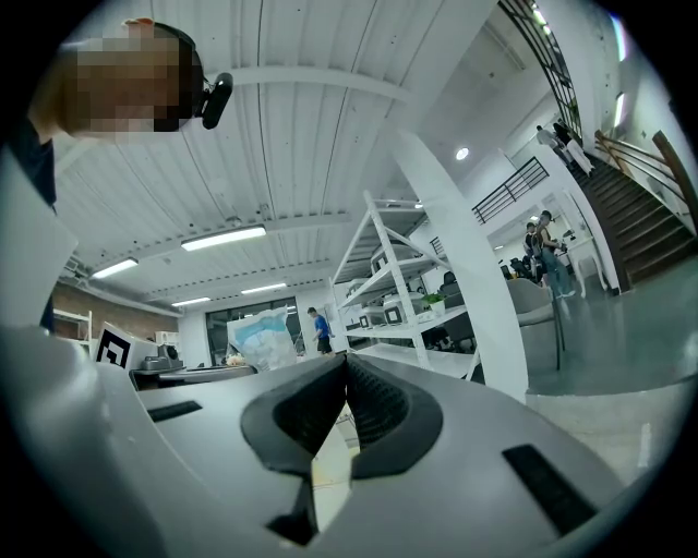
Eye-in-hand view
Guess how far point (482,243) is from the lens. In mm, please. 901 mm.
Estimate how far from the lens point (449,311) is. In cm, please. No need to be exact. 110 cm.
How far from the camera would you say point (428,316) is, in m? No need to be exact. 0.99 m.
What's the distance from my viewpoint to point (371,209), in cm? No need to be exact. 107 cm.
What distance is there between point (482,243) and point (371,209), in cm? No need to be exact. 78 cm.
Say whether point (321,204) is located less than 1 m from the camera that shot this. No.
